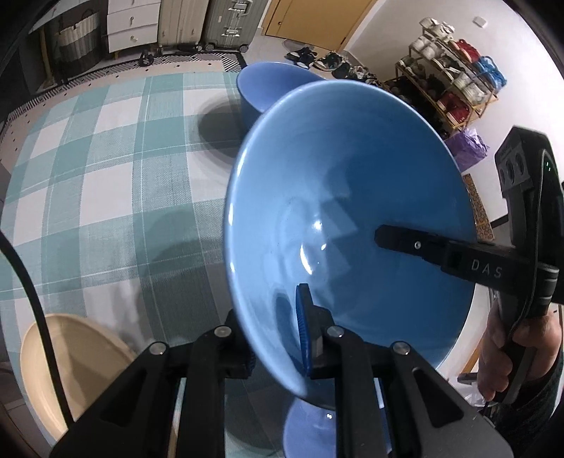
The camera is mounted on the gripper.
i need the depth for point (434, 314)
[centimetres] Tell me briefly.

Along the camera's viewing axis, point (434, 314) is 13.0 centimetres out.

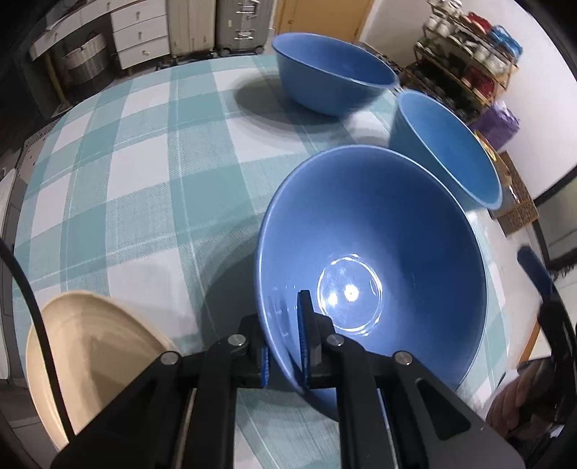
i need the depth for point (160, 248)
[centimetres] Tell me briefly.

Along the camera's viewing axis, point (160, 248) is 17.3 centimetres out.

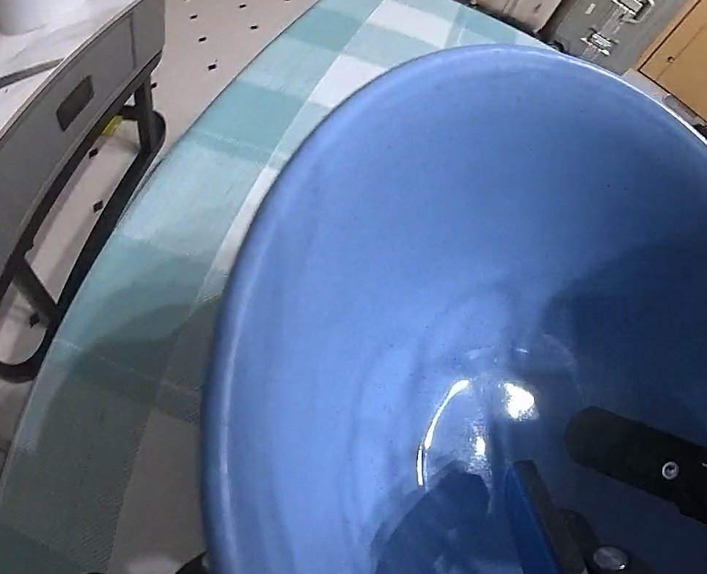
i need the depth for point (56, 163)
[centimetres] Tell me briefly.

Along the camera's viewing axis, point (56, 163) is 47.1 centimetres out.

